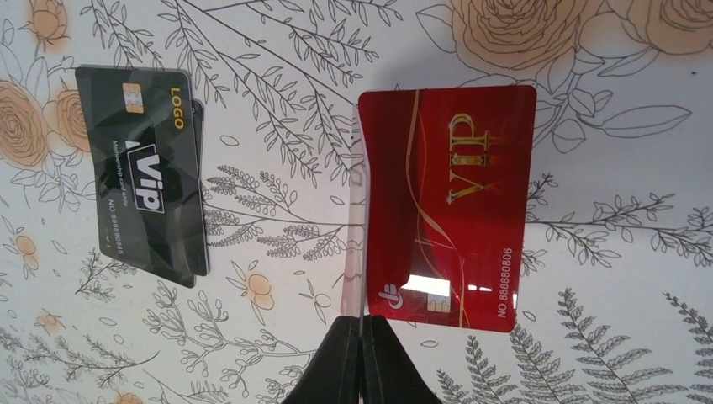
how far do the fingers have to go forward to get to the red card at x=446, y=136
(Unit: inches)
Approx. 1.7 inches.
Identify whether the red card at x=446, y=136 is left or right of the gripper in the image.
Right, I think.
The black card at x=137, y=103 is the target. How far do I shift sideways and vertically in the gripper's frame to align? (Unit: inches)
It's 3.6 inches to the left and 1.9 inches up.
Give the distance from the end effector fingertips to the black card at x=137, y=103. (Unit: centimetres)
The gap is 12.6 centimetres.
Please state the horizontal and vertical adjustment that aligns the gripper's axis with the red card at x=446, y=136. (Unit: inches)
The alignment correction needed for the red card at x=446, y=136 in the end effector's frame is 1.0 inches to the right and 1.7 inches up.
